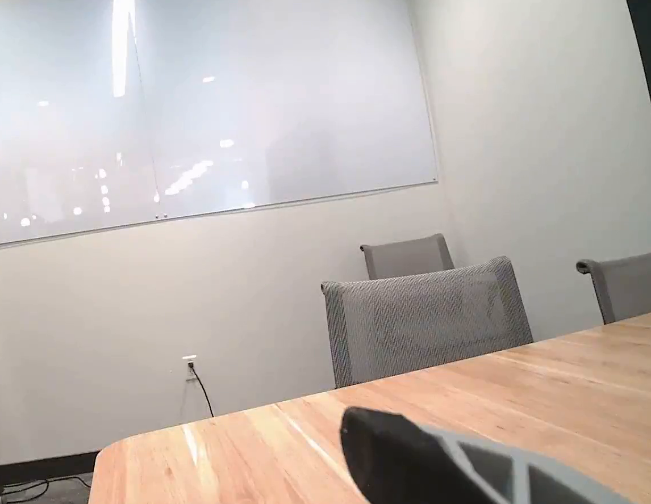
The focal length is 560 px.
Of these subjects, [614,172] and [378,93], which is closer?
[614,172]

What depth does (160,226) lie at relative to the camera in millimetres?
2635

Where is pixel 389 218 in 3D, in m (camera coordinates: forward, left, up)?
(3.016, -0.342, 0.172)

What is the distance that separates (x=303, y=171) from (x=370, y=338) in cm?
167.5

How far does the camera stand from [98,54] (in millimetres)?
2568

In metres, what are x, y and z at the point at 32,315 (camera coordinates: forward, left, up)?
(2.417, 1.373, -0.307)

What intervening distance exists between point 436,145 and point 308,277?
980 millimetres

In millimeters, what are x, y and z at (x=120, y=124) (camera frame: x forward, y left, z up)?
(2590, 967, 642)

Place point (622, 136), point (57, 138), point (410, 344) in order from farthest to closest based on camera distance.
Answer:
point (57, 138), point (622, 136), point (410, 344)

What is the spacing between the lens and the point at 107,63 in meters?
2.581

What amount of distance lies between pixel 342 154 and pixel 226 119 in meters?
0.616

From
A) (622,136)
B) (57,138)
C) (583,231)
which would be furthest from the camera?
(57,138)

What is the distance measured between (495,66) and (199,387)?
6.519ft

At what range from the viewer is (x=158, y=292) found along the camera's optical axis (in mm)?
2620

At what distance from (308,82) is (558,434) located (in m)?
2.469

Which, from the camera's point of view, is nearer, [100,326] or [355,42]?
[100,326]

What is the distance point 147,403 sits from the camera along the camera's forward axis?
2.582 m

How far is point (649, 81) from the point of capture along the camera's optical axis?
1.725m

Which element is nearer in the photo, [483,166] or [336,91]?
[483,166]

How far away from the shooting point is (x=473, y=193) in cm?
287.5

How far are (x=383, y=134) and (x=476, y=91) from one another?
0.509 metres

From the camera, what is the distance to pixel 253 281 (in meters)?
2.773

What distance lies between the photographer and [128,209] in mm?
2587
